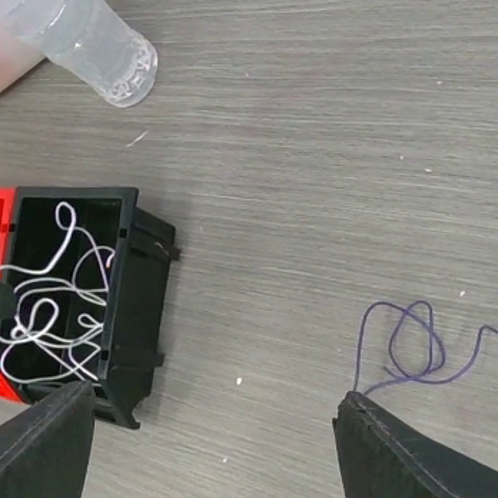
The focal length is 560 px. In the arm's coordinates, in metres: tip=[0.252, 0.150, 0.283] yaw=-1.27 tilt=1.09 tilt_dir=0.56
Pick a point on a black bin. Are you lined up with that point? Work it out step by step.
Black bin: at (142, 239)
Going straight down, the gripper lands at: (390, 413)
Offset right in the picture ≈ -0.163 m
Offset up in the picture ≈ 0.127 m
Picture right, in the arm's axes = (cos(yaw), sin(yaw)) = (cos(-1.27), sin(-1.27)) = (0.296, -0.955)
Picture up, in the arm's axes = (-sin(yaw), cos(yaw)) = (0.955, 0.296)
Move = offset right × picture right + offset up × picture up = -0.163 × (0.296, -0.955) + 0.127 × (0.955, 0.296) = (0.073, 0.193) m
Goal = tip + move = (0.252, 0.150) + (0.073, 0.193) = (0.325, 0.343) m
Distance to move = √(0.073² + 0.193²) = 0.206 m
Lined up (within 0.02 m)? 0.206 ≥ 0.02, so no
